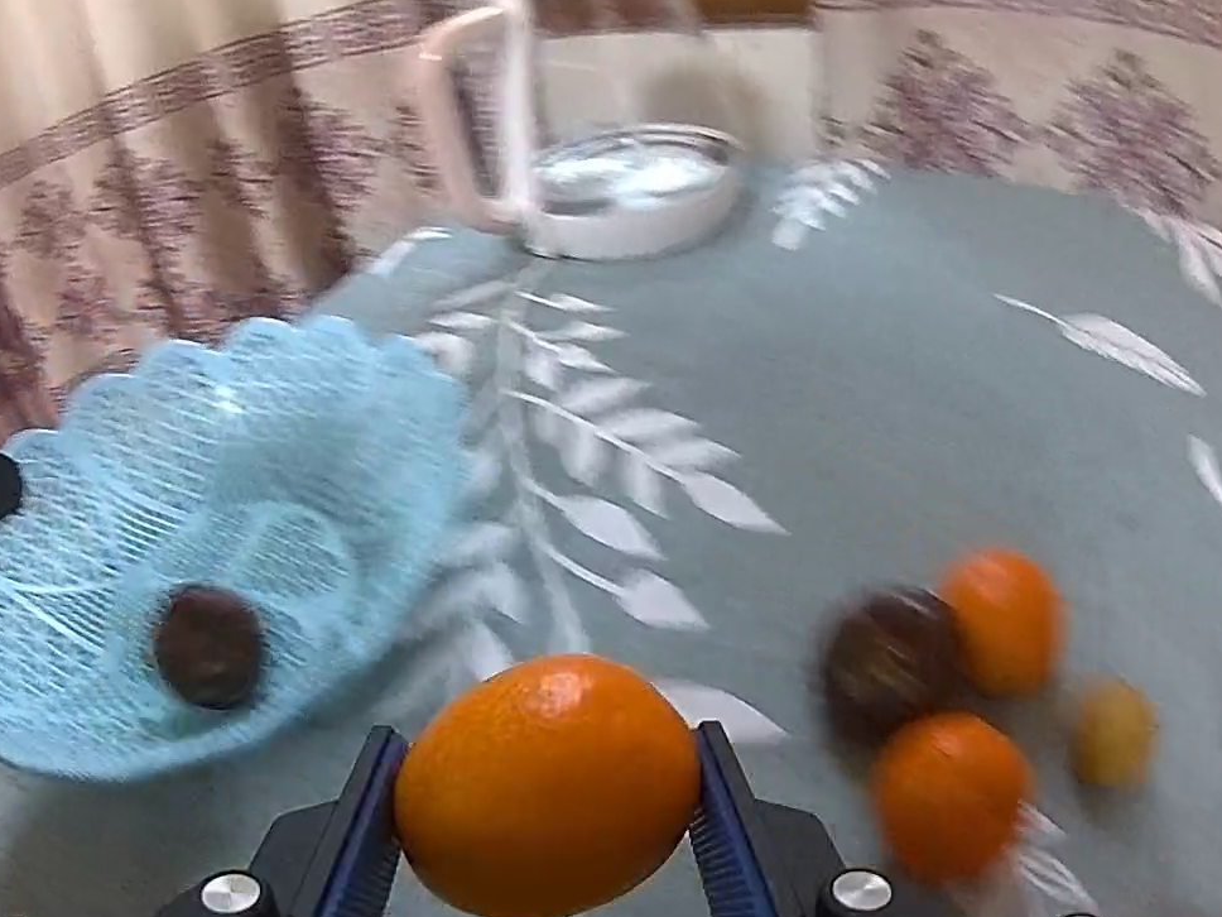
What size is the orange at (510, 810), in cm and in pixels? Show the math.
Physical span ≈ 4.2 cm
Edges: (411, 865), (679, 718)
Span in the image = √((679 − 411)² + (865 − 718)²) = 306 px
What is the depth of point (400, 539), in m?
0.268
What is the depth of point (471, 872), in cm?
9.6
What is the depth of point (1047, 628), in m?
0.179
